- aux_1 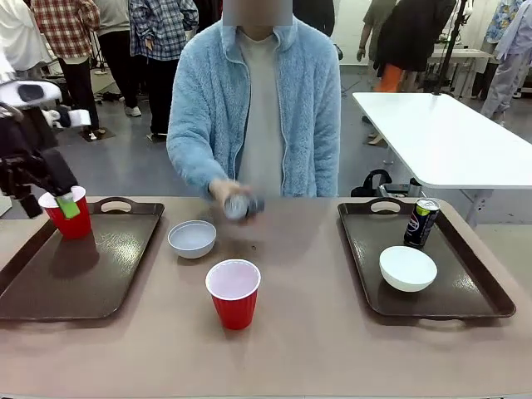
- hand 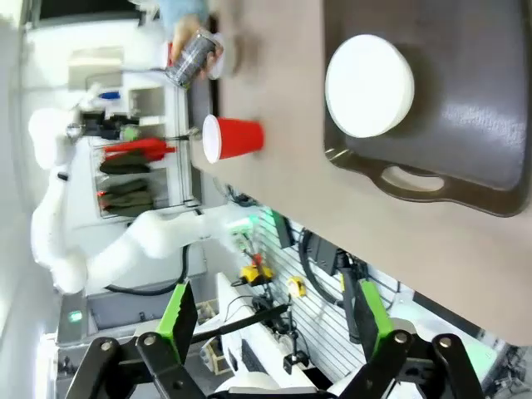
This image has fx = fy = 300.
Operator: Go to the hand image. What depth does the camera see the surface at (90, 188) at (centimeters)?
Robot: 385.4 cm
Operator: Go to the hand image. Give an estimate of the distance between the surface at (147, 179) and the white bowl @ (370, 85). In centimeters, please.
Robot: 440.4 cm
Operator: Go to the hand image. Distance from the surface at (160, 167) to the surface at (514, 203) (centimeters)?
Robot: 451.4 cm
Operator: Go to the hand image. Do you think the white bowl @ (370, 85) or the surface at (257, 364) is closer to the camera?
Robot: the white bowl @ (370, 85)
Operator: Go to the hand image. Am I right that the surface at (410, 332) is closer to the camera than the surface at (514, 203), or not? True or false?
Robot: true
